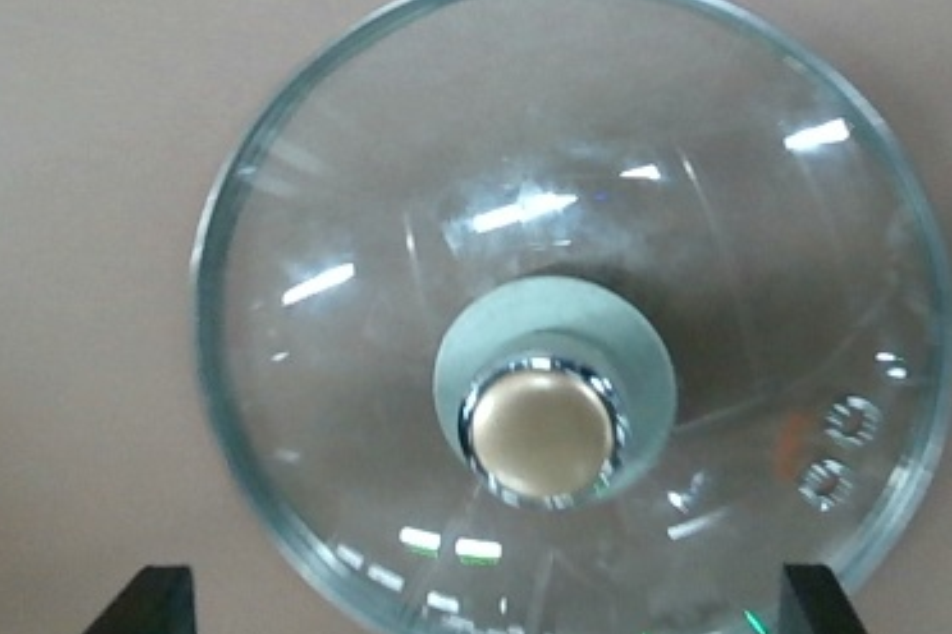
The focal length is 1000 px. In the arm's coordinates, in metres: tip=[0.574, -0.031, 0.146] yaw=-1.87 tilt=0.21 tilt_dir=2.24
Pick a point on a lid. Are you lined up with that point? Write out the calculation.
Lid: at (577, 305)
Where the gripper would land: (557, 358)
Offset right in the picture ≈ 0.003 m
Offset up in the picture ≈ 0.006 m
Picture right, in the arm's axes = (cos(yaw), sin(yaw)) = (cos(-1.87), sin(-1.87)) = (-0.295, -0.956)
Picture up, in the arm's axes = (-sin(yaw), cos(yaw)) = (0.956, -0.295)
Move = offset right · picture right + offset up · picture up = 0.003 · (-0.295, -0.956) + 0.006 · (0.956, -0.295) = (0.005, -0.005) m
Target = tip + move = (0.574, -0.031) + (0.005, -0.005) = (0.579, -0.036) m
Length of the move = √(0.005² + (-0.005)²) = 0.007 m
Lined up (within 0.02 m)? 0.007 < 0.02, so yes
